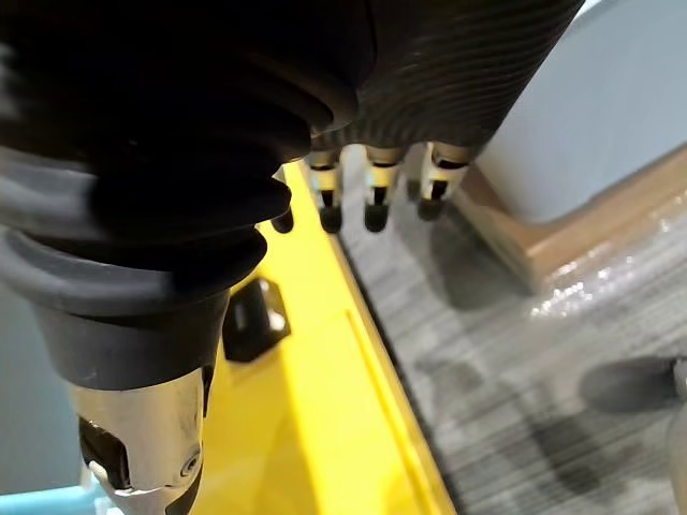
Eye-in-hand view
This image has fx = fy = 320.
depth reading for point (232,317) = 56.5 centimeters.
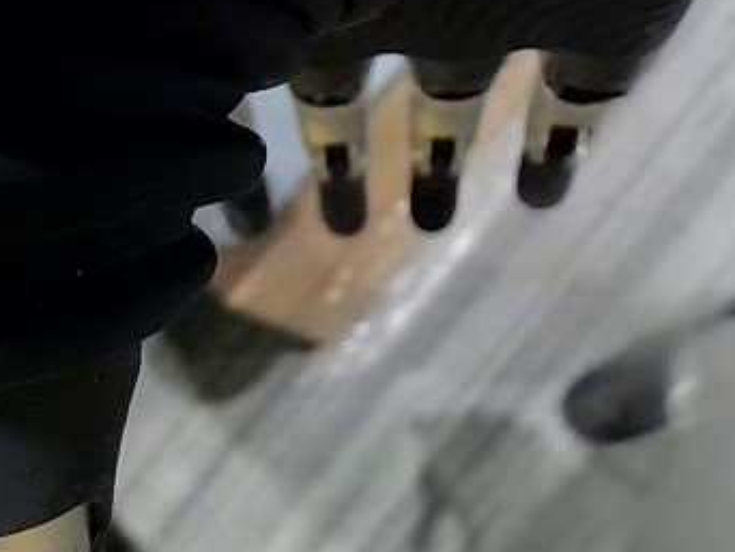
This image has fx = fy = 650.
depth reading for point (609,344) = 55.9 centimeters.
